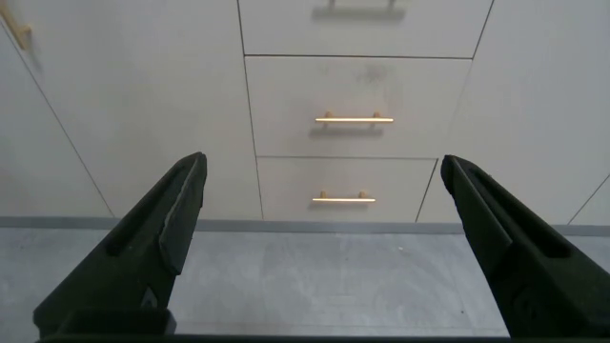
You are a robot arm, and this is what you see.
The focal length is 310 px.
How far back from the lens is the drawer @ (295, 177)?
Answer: 73.3 centimeters
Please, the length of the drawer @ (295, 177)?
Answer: 39.7 centimeters
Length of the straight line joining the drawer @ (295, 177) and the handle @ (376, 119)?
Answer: 23.1 centimeters
